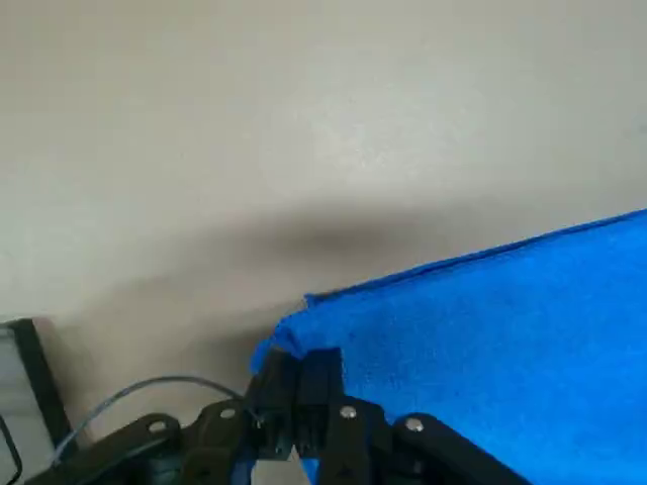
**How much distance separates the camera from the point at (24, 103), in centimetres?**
It's 21.6 centimetres away.

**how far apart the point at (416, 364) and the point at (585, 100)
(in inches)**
Best guess: 6.3 inches.

